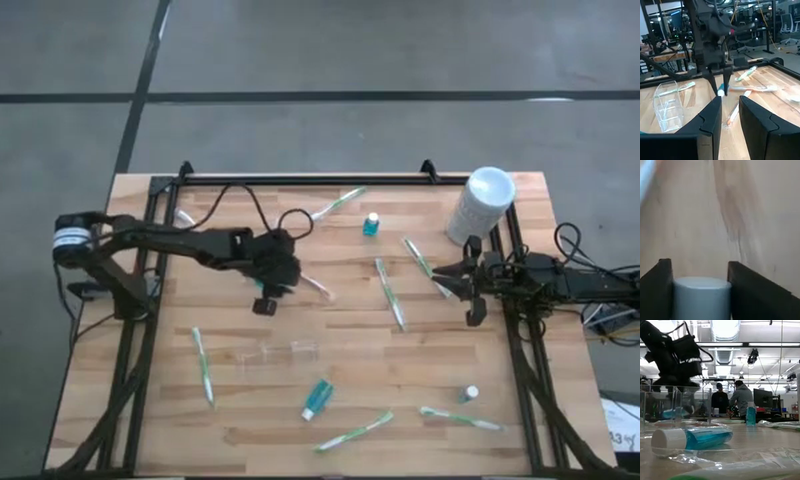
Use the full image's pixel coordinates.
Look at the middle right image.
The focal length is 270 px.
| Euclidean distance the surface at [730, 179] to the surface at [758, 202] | 2.2 cm |
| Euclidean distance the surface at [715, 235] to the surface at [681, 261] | 2.4 cm |
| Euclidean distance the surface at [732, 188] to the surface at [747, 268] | 6.9 cm |
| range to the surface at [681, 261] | 14.8 cm |
